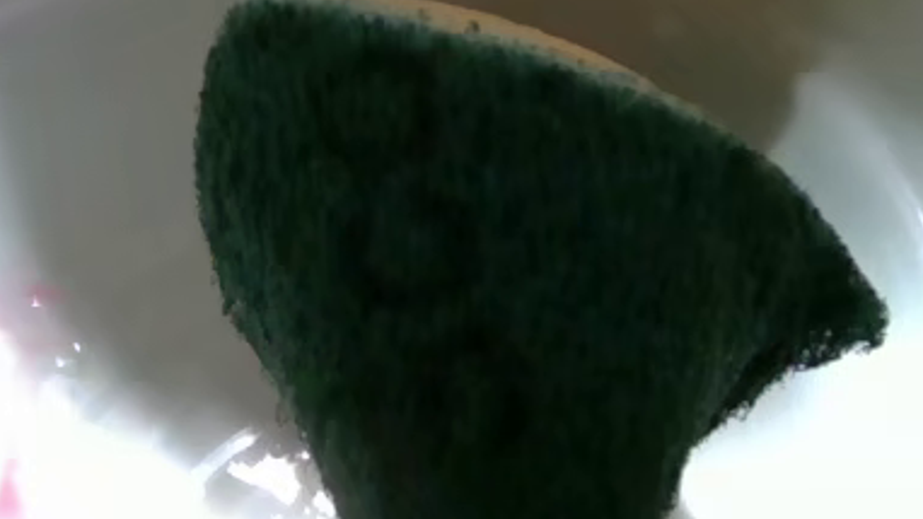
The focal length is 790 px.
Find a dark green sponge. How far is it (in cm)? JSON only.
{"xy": [530, 273], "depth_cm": 6.2}
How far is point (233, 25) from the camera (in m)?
0.066
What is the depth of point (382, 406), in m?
0.064
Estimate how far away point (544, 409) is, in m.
0.064
